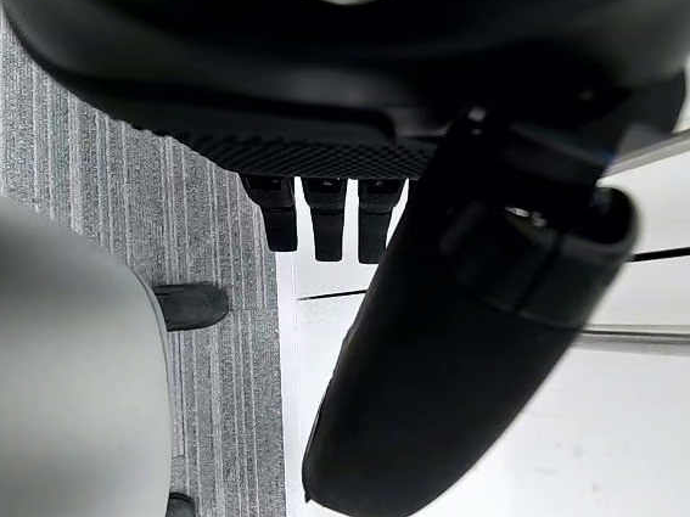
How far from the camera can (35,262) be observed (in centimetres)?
11.3

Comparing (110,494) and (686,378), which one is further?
(686,378)

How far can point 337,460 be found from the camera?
0.064 m

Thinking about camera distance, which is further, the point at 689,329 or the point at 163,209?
the point at 163,209

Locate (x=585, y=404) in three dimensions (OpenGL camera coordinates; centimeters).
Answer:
(10.2, -6.2, -14.7)

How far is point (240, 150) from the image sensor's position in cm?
7.6

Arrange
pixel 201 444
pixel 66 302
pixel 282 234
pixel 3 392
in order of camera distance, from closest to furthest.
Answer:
pixel 3 392 → pixel 66 302 → pixel 282 234 → pixel 201 444

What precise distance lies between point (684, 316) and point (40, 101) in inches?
27.19

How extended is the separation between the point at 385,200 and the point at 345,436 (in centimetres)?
8.3

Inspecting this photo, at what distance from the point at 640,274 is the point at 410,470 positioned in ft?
0.398

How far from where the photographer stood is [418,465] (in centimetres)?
6.1

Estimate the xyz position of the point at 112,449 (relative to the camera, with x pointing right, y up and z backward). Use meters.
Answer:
(-0.065, -0.054, -0.101)

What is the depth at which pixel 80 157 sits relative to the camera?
521 mm

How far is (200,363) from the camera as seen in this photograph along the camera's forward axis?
0.546 meters

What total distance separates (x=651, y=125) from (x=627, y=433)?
135 mm

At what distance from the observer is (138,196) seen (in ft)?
1.777

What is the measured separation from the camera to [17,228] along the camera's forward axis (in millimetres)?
121

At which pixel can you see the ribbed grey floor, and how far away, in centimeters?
(72, 156), 51.7 centimeters
